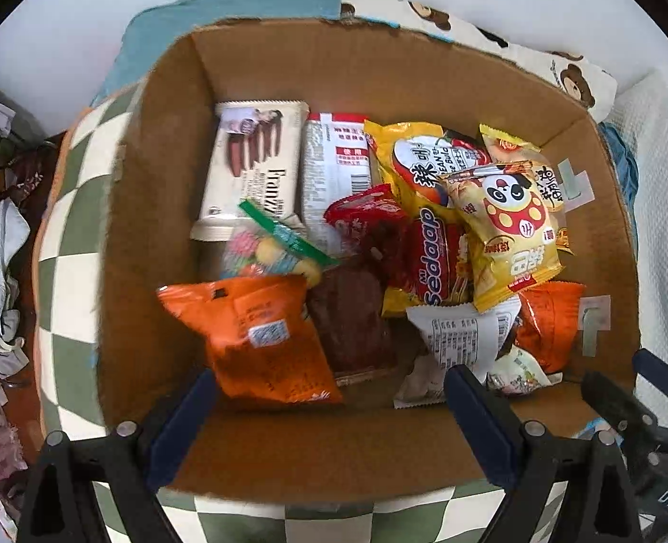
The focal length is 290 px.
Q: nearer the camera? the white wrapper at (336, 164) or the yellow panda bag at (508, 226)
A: The yellow panda bag.
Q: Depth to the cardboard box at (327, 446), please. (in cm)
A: 13.7 cm.
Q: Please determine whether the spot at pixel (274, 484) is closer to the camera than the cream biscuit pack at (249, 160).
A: Yes.
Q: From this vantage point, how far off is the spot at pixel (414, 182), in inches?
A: 7.7 in.
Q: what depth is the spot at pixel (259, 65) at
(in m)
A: 0.162 m.
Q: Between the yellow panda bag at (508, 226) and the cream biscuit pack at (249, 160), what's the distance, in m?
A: 0.172 m.
